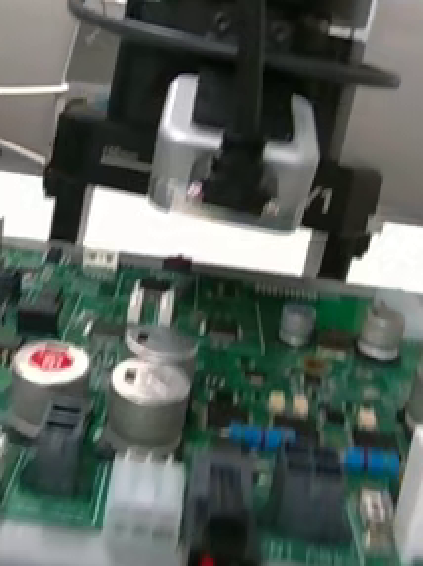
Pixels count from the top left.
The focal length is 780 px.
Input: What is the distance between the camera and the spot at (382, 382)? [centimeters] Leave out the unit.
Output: 22.7
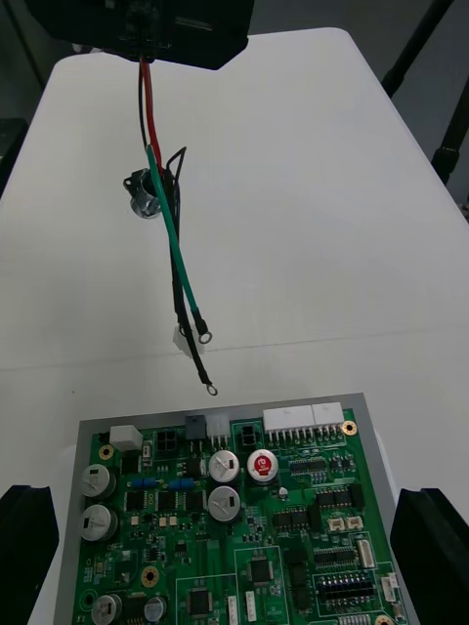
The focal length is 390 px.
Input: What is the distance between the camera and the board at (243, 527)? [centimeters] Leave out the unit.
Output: 22.1
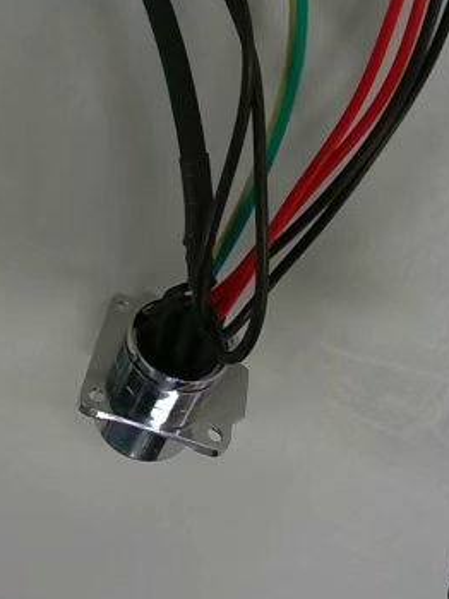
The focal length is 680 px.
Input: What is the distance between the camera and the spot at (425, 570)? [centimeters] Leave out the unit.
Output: 17.9
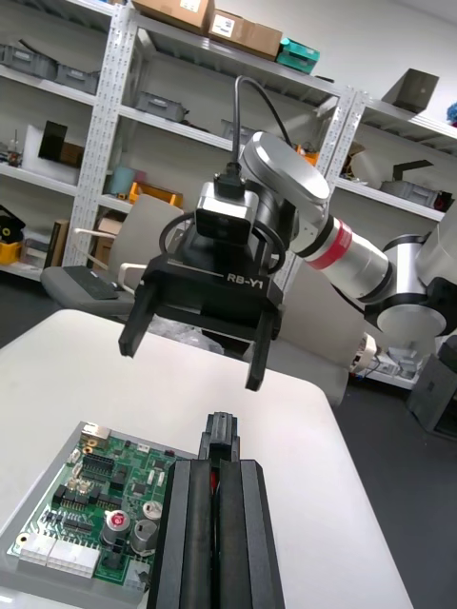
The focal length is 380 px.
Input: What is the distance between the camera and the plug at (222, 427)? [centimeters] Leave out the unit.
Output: 12.2
